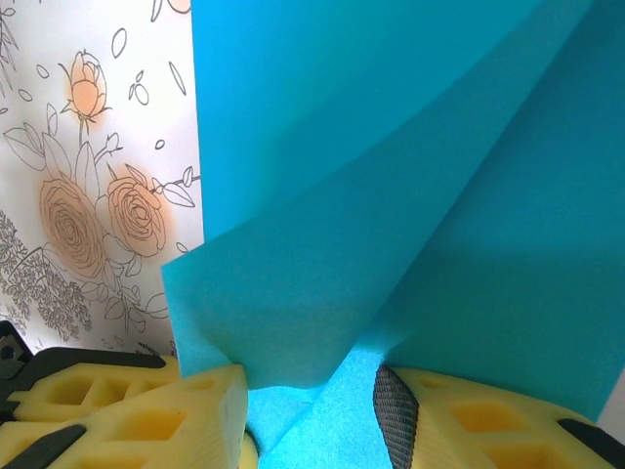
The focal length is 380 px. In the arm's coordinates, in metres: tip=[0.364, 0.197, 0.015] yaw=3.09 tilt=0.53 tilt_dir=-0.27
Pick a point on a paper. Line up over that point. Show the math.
Paper: pixel (101, 194)
Where the gripper would land: (321, 378)
Error right in the image: about -0.084 m
Error up in the image: about 0.037 m
Image right, in the arm's axes = (cos(yaw), sin(yaw)) = (cos(3.09), sin(3.09)) = (-0.999, 0.052)
Image up, in the arm's axes = (-sin(yaw), cos(yaw)) = (-0.052, -0.999)
Move = error right * image right + error up * image up = -0.084 * (-0.999, 0.052) + 0.037 * (-0.052, -0.999) = (0.082, -0.041) m
Target = tip + move = (0.364, 0.197) + (0.082, -0.041) = (0.446, 0.156) m
Length of the move = sqrt(0.082^2 + (-0.041)^2) = 0.092 m
Lined up before moving (within 0.02 m)? 0.092 >= 0.02, so no
